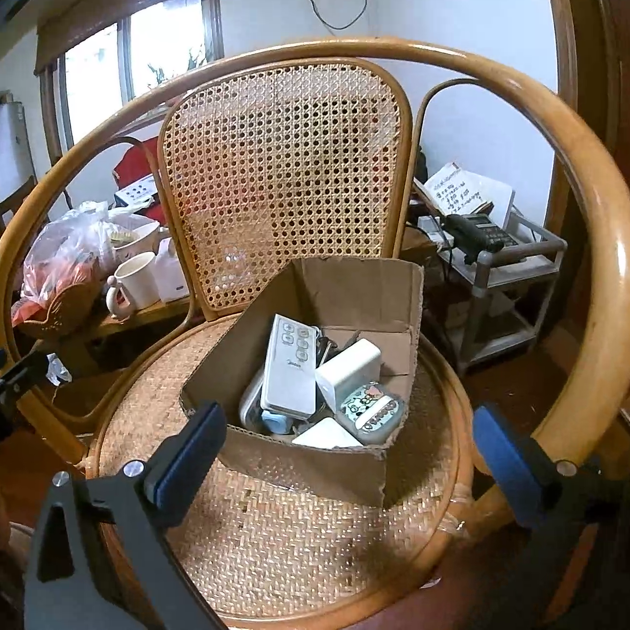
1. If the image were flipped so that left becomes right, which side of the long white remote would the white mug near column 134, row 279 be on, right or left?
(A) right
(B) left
(A)
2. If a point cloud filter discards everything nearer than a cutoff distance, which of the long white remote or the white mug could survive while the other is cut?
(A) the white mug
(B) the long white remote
(A)
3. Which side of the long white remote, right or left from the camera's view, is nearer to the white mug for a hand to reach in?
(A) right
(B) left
(B)
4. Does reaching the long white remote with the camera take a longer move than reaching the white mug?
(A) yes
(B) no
(B)
